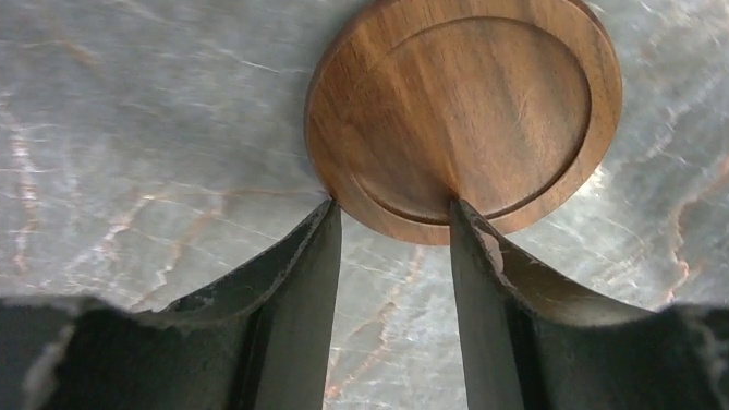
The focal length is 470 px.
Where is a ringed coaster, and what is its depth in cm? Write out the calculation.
Position in the image: (465, 91)
Endpoints: (305, 133), (620, 75)
Apparent size = sqrt((620 - 305)^2 + (133 - 75)^2) = 320 px
Physical size ≈ 8.8 cm
Depth = focal length * physical size / apparent size = 470 * 8.8 / 320 = 12.9 cm
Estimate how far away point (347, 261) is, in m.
0.17
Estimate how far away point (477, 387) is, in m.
0.10
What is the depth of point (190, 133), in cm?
13.2
